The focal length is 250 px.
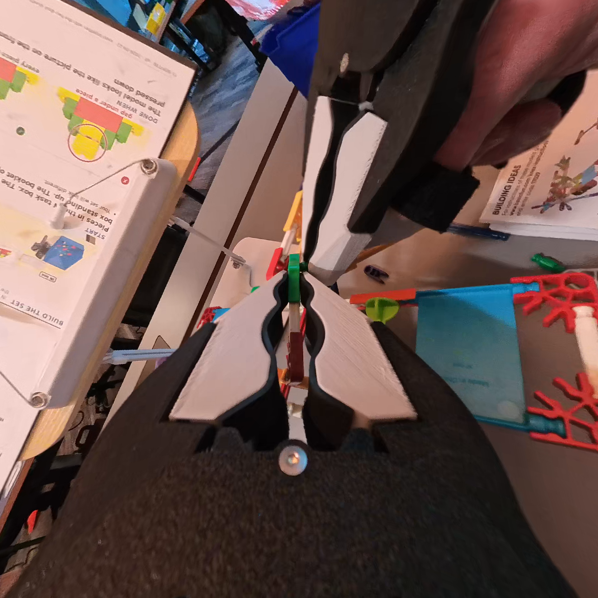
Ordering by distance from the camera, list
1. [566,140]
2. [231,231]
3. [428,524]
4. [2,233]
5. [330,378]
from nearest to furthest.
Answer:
[428,524]
[330,378]
[566,140]
[2,233]
[231,231]

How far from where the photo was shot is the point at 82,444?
2.040 meters

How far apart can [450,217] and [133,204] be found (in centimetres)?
20.4

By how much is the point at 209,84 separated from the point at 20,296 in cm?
467.2

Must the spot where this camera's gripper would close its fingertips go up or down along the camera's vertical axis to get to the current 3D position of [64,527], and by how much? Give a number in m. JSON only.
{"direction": "down", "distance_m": 0.057}

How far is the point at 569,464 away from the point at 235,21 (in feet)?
8.836

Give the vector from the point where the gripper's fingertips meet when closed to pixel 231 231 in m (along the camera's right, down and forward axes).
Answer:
(-0.118, -0.102, 0.287)

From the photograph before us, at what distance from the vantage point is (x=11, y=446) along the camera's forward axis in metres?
0.201

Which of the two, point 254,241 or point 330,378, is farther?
point 254,241

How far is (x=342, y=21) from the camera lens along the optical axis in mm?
93

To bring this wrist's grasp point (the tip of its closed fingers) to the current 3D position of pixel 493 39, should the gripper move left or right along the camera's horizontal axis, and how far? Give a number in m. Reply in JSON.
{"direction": "right", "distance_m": 0.057}

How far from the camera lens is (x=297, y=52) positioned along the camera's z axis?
308mm

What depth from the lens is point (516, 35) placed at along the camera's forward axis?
7.2 centimetres

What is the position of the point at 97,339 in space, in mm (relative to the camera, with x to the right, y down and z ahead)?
(-162, 32, 201)

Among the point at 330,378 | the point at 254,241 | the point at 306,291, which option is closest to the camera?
the point at 330,378

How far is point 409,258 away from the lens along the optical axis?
22.7cm

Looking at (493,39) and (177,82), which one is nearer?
(493,39)

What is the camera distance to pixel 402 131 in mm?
76

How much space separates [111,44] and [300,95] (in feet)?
1.018

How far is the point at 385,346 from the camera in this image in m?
0.084

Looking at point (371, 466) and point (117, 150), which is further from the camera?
point (117, 150)

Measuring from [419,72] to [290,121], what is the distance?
1.402 feet

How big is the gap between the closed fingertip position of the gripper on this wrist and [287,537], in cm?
12.3

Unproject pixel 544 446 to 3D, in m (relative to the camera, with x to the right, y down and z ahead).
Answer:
(0.143, 0.086, 0.146)

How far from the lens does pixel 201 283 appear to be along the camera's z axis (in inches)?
17.74

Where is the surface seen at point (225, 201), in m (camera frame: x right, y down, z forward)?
(-0.141, -0.189, 0.484)

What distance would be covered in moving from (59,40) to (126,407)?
0.297 metres
